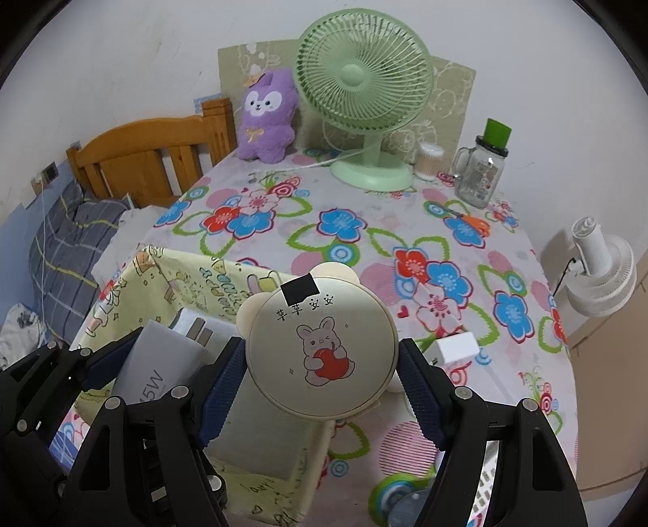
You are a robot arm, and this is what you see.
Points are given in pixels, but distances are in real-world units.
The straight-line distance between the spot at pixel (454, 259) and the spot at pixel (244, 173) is 42.2 centimetres.
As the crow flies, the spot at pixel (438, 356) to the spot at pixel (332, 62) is 38.5 centimetres.
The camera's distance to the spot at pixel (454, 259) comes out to 32.7 centimetres.
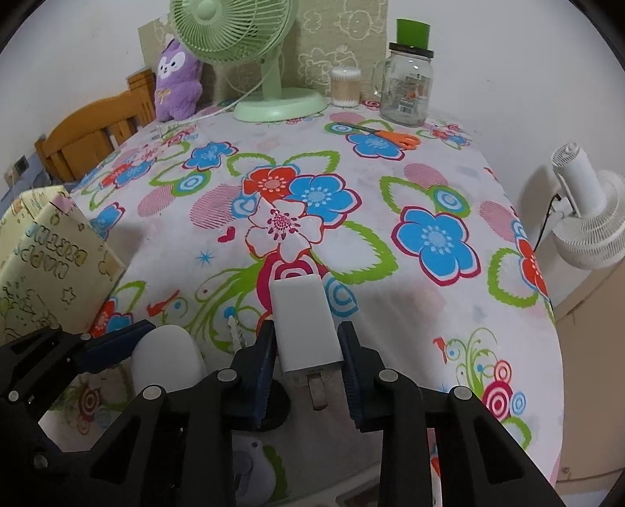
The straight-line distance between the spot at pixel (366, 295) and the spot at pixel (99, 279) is 20.7 centimetres.
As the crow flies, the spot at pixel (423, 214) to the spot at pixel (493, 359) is 13.7 centimetres.
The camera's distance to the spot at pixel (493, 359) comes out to 12.3 centimetres.
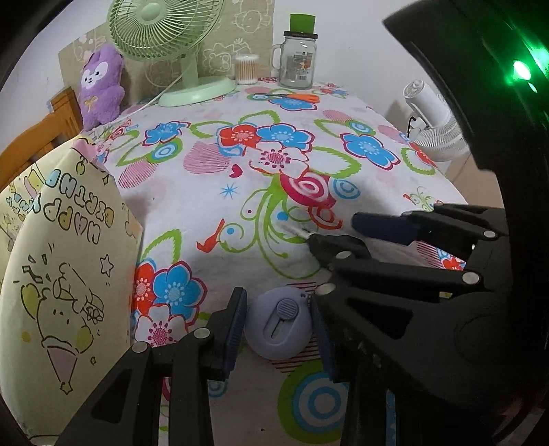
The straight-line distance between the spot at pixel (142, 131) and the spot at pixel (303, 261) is 32.3 centimetres.
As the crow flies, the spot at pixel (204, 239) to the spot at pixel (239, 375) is 9.6 centimetres.
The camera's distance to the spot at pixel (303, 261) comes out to 14.3 centimetres.
